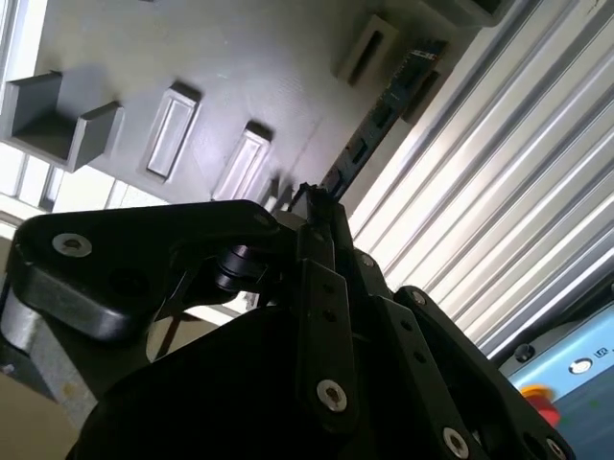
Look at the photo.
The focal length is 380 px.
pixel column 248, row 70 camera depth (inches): 8.4
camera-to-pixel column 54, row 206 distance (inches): 9.9
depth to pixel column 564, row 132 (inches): 9.5
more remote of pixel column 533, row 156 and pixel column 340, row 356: pixel column 533, row 156
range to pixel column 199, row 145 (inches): 9.2
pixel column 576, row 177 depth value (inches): 10.1
